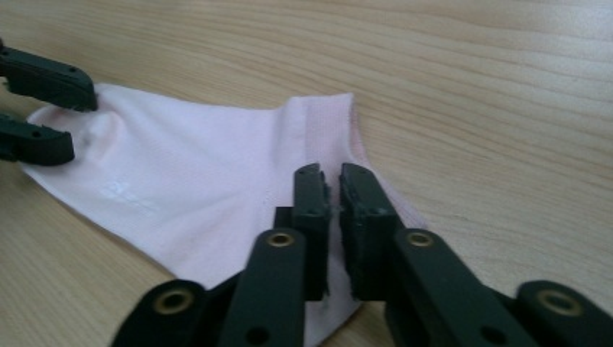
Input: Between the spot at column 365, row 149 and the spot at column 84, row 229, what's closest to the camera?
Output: the spot at column 365, row 149
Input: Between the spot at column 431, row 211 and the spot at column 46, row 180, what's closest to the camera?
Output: the spot at column 431, row 211
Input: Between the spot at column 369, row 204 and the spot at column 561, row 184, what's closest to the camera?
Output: the spot at column 369, row 204
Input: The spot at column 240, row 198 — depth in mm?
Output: 107 mm
